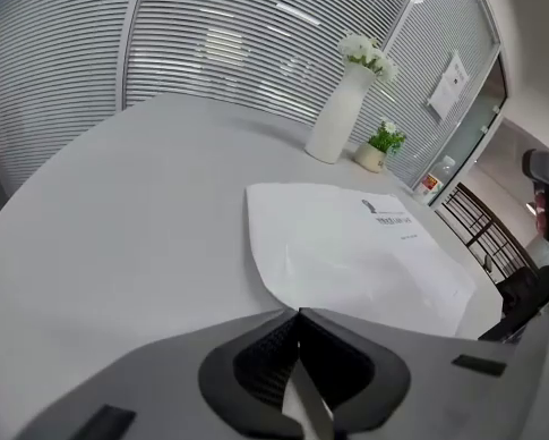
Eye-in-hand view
Query: Along the viewing direction, how far away is the spot at pixel column 282, row 111? No need to be exact. Answer in a sentence.
Result: The spot at pixel column 282, row 111 sits 76 centimeters from the camera.
Query: Distance of the spot at pixel column 225, row 79 from the lens? No need to be exact. Answer in a sentence.
Result: Relative to the camera, the spot at pixel column 225, row 79 sits at a depth of 61 centimeters.
Query: How far is the spot at pixel column 378, row 72 located from the spot at pixel column 280, row 245? No need to be exact. Answer in a sentence.
Result: The distance separating the spot at pixel column 378, row 72 and the spot at pixel column 280, row 245 is roughly 42 centimeters.
Query: How much extra depth does the spot at pixel column 406, row 201 have over the spot at pixel column 378, row 72? No need to be exact. Answer in a sentence.
Result: From the camera, the spot at pixel column 406, row 201 is more distant than the spot at pixel column 378, row 72 by 18 centimeters.
Query: Judging by depth only, is the spot at pixel column 280, row 245 nearer to the viewer than the spot at pixel column 308, row 116? Return a boolean.
Result: True
